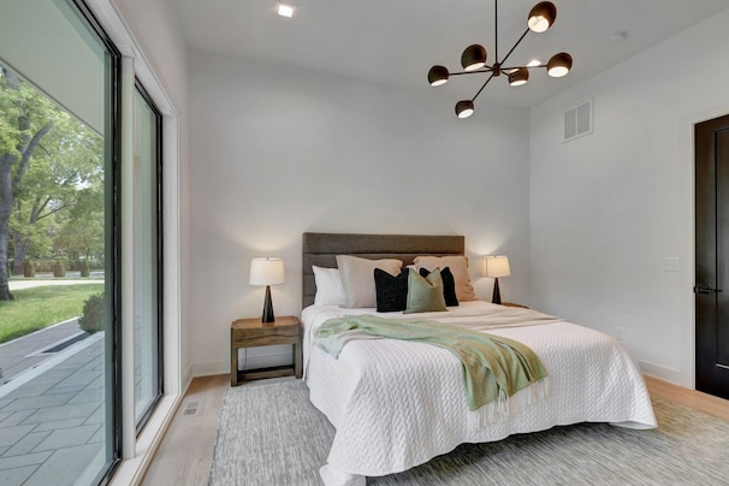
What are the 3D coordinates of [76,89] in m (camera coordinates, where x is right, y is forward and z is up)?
(-1.22, 1.47, 0.65)

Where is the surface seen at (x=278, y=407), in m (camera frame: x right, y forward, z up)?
(-0.66, 2.67, -1.26)

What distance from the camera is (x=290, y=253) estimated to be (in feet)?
11.9

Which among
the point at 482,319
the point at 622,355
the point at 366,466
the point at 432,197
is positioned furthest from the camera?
the point at 432,197

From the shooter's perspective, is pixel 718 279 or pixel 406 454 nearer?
pixel 406 454

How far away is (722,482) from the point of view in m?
1.74

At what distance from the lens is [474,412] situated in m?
1.86

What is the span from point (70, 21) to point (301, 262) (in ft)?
8.37

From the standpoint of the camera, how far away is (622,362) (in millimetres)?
2197

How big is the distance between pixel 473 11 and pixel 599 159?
219 centimetres

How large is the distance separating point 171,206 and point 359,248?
1.82 metres

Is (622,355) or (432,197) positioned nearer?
(622,355)

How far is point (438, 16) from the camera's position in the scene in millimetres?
2809

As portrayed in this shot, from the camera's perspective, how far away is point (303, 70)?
12.1 feet

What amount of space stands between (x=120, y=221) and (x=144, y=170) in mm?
778

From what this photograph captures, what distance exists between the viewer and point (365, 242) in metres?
3.79

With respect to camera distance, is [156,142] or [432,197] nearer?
[156,142]

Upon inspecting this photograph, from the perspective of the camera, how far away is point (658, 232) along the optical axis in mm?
3191

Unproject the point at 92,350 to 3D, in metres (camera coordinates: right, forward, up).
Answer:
(-1.25, 1.60, -0.49)

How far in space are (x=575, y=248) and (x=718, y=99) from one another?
182 cm

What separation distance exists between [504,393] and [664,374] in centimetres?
238

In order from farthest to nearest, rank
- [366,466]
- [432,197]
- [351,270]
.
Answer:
[432,197] → [351,270] → [366,466]

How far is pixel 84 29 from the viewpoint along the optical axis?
1544mm
